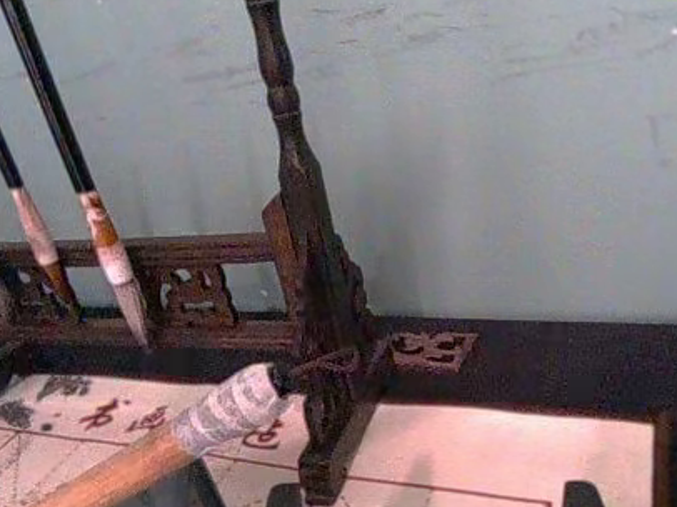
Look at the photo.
Operator: In terms of depth, which comes first from the camera: the surface at x=294, y=144 or the surface at x=574, y=52?
Robot: surface at x=294, y=144
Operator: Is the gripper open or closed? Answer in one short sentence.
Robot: The gripper is open.
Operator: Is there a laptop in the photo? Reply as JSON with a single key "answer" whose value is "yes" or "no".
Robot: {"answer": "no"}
Operator: Distance from camera: which is greater, the surface at x=230, y=77 or the brush at pixel x=125, y=471?
Robot: surface at x=230, y=77
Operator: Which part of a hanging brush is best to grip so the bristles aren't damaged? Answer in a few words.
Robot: The dark handle
Operator: Please give distance of the surface at x=180, y=22 from the brush at pixel x=125, y=471. (Unit: centimetres) Digits only.
Robot: 28.6
Operator: Work out whether the surface at x=180, y=22 or the surface at x=437, y=47 is the more distant one.
Robot: surface at x=180, y=22
